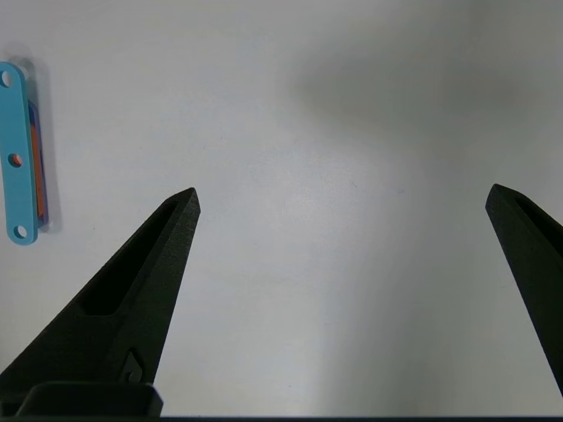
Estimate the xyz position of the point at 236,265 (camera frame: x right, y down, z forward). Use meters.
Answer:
(-0.030, 0.038, 0.265)

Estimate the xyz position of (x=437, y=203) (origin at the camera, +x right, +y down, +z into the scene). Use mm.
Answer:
(97, -5, 230)

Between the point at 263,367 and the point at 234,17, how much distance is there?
235 mm

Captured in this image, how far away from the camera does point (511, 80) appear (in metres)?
0.20

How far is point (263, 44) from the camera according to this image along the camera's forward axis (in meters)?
0.22

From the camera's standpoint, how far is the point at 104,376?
7.0 cm

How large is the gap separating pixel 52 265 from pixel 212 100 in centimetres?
17.5

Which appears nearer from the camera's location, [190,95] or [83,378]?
[83,378]

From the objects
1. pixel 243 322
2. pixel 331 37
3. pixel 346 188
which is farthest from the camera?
pixel 243 322

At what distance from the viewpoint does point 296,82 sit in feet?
0.74

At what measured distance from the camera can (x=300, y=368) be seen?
28.0cm

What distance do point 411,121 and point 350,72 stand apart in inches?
1.79

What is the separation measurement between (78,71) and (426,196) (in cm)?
22.8

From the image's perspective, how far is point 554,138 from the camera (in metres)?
0.21

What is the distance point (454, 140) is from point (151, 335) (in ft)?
0.64

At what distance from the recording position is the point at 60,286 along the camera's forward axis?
298 mm

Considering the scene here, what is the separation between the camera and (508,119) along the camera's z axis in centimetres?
20.9

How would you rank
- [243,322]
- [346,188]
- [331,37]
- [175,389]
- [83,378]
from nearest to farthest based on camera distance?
1. [83,378]
2. [331,37]
3. [346,188]
4. [243,322]
5. [175,389]

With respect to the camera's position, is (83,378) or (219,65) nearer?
(83,378)

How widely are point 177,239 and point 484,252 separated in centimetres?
20.1

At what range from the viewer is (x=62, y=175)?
0.27 meters

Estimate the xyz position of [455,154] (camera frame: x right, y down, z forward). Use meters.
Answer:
(0.104, -0.034, 0.220)
